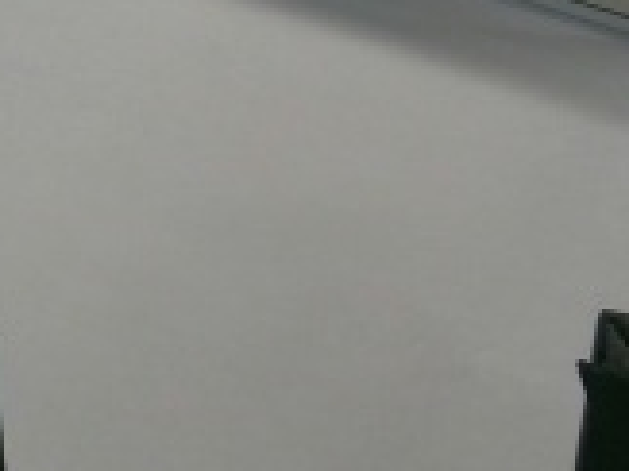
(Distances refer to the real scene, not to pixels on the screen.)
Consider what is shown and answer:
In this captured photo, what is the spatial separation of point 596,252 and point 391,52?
9.7cm

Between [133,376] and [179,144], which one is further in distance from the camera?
[179,144]

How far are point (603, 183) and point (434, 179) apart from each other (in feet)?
0.16

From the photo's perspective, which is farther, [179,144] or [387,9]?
[387,9]

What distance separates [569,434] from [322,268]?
7.6 centimetres

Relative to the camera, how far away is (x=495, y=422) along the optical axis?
20.4cm

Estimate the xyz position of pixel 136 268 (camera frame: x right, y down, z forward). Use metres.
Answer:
(-0.050, 0.009, 0.232)

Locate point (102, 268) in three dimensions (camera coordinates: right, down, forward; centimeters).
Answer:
(-6.0, 0.9, 23.2)

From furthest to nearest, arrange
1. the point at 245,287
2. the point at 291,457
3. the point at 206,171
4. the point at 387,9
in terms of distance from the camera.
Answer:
the point at 387,9, the point at 206,171, the point at 245,287, the point at 291,457

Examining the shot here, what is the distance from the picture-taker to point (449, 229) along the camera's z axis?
241mm

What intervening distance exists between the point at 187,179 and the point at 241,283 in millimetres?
43

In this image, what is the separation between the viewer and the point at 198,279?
0.752 ft

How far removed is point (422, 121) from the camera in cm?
26.8

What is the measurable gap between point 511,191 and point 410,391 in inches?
2.89

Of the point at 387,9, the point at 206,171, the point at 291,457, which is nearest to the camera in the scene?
the point at 291,457

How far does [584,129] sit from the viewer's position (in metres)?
0.27

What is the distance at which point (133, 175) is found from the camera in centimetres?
25.3

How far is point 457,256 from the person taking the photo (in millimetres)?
236

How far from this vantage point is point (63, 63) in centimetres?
28.6

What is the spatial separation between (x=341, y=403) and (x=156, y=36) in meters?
0.15

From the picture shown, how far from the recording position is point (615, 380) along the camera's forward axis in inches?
3.76

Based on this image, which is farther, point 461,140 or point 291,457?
point 461,140

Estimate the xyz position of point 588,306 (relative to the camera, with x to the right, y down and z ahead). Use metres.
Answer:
(0.070, 0.019, 0.226)
